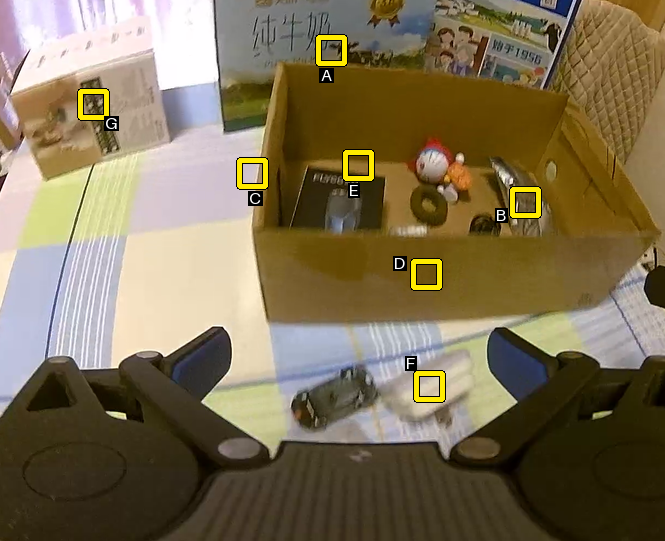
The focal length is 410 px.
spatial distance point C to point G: 0.210 metres.
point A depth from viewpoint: 0.437 metres.
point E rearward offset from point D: 0.179 metres.
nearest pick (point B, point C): Point B.
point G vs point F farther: Point G.
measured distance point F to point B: 0.239 metres.
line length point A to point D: 0.312 metres.
